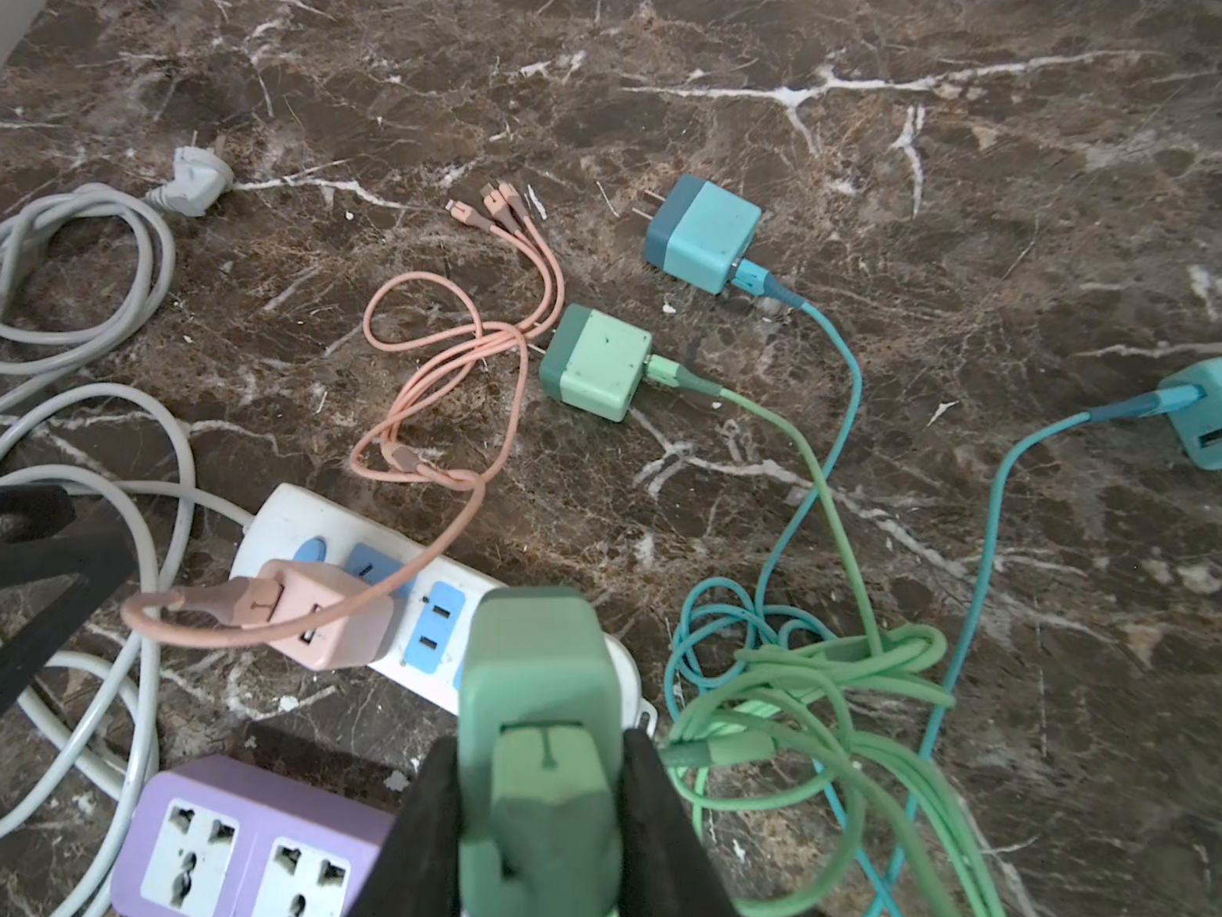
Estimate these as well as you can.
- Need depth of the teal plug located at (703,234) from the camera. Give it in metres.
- Estimated at 0.260 metres.
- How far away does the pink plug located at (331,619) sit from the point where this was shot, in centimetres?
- The camera is 16.8 centimetres from the pink plug located at (331,619).
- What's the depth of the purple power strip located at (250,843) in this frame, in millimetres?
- Roughly 206 millimetres.
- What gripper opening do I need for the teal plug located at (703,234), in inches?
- It's about 1.9 inches across.
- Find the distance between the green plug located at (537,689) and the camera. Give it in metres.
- Approximately 0.079 metres.
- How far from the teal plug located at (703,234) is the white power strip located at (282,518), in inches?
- About 9.5 inches.
